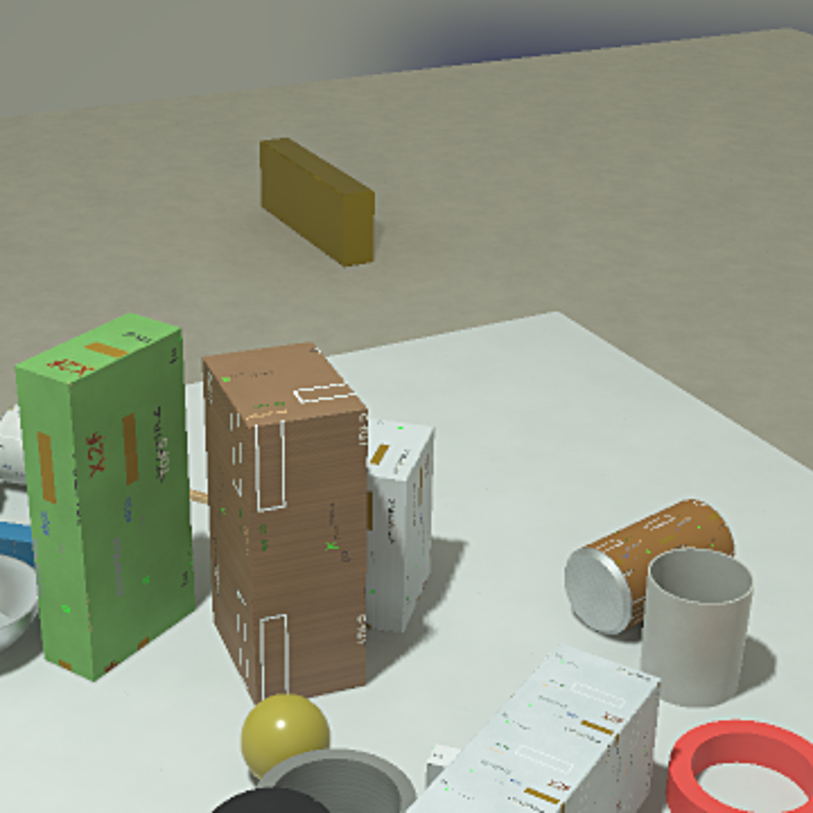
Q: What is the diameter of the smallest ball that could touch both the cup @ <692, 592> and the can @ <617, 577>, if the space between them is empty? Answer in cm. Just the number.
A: 1.5
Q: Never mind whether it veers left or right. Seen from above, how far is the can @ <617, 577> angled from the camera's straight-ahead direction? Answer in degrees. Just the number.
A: 49
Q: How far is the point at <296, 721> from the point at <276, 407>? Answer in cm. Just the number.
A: 19.3
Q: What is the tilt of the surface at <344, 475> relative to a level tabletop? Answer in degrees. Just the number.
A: 90
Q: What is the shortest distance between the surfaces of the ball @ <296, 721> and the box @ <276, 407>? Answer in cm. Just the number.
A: 4.3
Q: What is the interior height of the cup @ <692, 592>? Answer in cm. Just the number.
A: 7.6
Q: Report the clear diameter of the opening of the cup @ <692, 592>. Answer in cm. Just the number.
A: 6.7
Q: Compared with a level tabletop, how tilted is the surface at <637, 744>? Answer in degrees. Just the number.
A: 90
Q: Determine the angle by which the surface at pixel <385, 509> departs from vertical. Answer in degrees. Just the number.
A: 0
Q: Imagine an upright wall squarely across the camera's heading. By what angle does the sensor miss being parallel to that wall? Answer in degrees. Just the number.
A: 26
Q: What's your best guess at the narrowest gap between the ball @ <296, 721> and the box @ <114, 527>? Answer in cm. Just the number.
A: 13.9
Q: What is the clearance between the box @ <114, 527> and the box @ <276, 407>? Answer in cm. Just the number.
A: 2.0
